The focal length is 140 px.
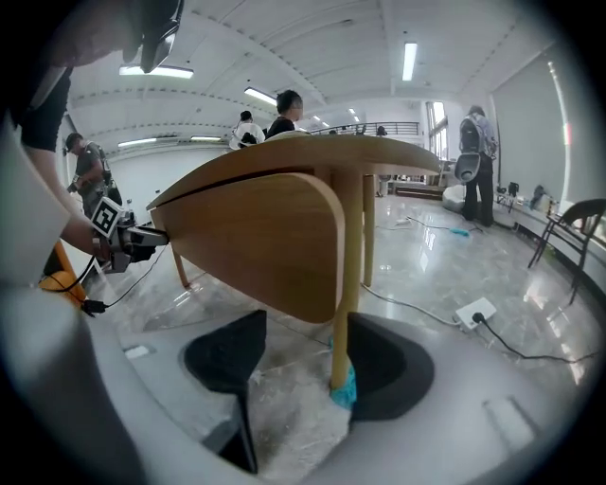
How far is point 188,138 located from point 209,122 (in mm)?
1184

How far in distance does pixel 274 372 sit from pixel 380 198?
320.0cm

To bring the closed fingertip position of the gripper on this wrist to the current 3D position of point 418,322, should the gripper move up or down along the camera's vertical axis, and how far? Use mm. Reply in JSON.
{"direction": "down", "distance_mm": 216}

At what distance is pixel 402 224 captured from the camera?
1.225 meters

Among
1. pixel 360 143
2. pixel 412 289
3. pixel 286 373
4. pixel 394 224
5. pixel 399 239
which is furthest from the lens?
pixel 394 224

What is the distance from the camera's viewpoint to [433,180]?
3.471 m

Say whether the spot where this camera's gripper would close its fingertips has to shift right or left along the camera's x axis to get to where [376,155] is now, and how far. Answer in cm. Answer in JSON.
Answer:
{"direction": "right", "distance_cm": 4.7}

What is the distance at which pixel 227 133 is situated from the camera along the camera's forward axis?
14.088 feet

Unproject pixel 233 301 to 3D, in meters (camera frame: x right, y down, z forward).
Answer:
(-0.303, 0.253, 0.549)

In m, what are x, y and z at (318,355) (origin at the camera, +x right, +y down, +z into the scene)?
(0.040, 0.321, 0.343)

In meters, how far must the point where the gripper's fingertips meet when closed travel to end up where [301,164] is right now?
0.101

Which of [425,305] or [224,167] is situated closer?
[224,167]

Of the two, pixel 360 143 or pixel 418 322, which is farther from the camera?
pixel 418 322

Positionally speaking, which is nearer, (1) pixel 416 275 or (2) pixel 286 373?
(2) pixel 286 373

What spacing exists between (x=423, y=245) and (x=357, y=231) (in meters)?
1.037

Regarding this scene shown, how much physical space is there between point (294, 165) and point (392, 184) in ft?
14.363

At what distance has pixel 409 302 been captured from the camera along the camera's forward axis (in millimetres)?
451

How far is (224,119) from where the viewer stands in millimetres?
3412

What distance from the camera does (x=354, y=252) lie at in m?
0.143

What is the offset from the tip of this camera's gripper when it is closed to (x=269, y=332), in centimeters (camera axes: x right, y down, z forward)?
(-11.0, 24.8, 31.7)

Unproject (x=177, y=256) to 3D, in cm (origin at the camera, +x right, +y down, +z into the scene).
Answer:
(-64.4, 7.1, 58.7)

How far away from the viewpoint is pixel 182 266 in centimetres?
61.7

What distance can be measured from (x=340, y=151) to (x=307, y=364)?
1.510ft

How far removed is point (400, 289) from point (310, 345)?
42.6 centimetres

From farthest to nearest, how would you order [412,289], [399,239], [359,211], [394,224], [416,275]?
[394,224]
[399,239]
[416,275]
[412,289]
[359,211]

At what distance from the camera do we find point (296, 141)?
0.219 feet

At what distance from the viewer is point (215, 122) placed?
3.399m
